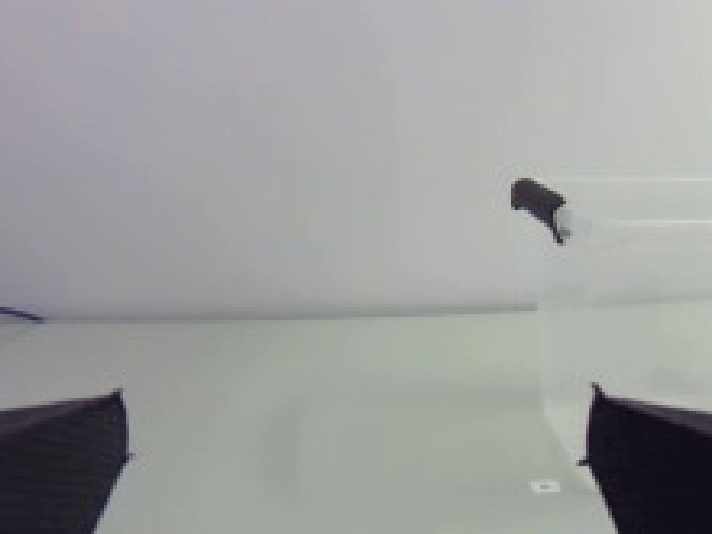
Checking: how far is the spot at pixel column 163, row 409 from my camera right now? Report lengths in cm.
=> 58 centimetres
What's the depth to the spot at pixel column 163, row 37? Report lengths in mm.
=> 733 millimetres
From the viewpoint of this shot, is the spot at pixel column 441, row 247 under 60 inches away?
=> yep
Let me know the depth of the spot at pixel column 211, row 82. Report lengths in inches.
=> 29 inches
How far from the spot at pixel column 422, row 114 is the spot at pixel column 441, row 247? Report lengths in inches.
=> 6 inches
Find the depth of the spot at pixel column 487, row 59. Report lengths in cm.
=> 76 centimetres
